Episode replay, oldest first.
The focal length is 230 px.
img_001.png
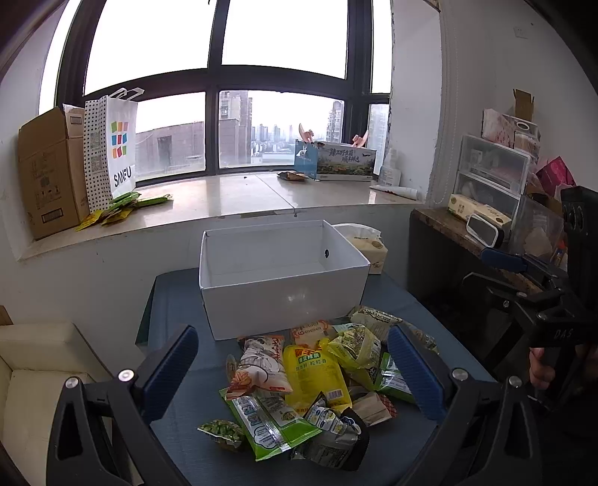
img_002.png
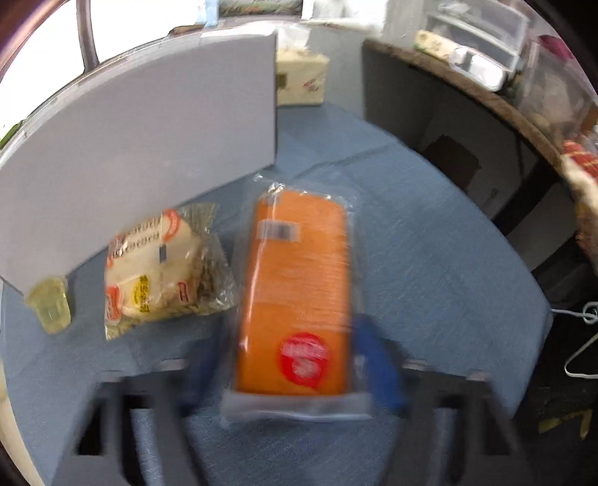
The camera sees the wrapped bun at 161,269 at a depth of 119 mm.
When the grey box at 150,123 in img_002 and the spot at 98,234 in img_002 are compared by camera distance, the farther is the spot at 98,234 in img_002.
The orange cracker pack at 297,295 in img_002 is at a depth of 123 mm.
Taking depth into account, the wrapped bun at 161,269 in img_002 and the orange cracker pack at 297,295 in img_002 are 81 mm apart.
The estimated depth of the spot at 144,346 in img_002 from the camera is 113 mm.
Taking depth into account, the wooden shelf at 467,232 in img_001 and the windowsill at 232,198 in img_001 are 764 mm apart.
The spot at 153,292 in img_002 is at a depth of 114 mm.
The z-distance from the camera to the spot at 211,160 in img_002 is 154 mm.
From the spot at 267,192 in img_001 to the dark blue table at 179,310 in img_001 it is 454 mm.
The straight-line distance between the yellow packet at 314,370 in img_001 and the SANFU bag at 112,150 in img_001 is 877 mm.
